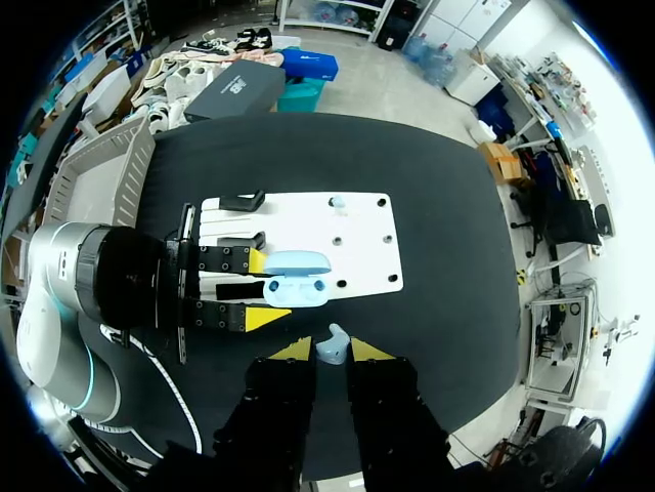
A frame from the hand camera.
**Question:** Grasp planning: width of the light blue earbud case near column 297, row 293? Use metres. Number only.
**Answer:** 0.040

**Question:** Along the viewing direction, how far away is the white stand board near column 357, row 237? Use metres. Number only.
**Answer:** 0.317

